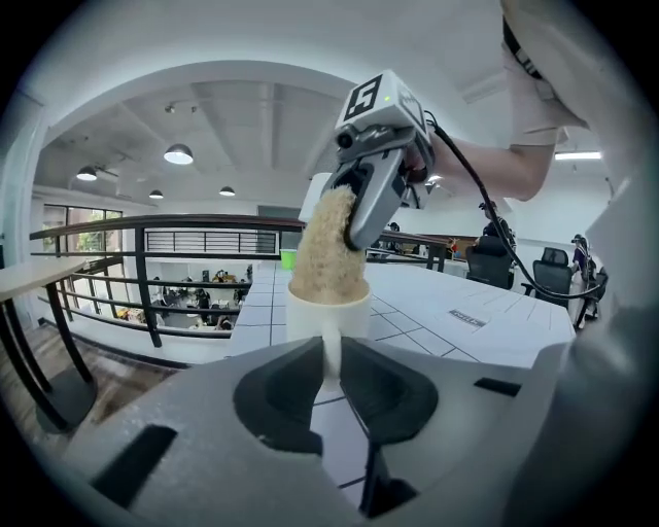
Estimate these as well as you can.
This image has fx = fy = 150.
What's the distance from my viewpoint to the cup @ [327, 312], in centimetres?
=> About 12.1 centimetres.
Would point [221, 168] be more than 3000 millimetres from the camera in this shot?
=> Yes.
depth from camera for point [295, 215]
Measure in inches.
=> 251.0 inches from the camera.
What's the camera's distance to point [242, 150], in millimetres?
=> Close to 3951 millimetres.
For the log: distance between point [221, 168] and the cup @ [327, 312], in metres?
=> Estimated: 7.128 metres.
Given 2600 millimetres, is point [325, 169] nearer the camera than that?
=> No.
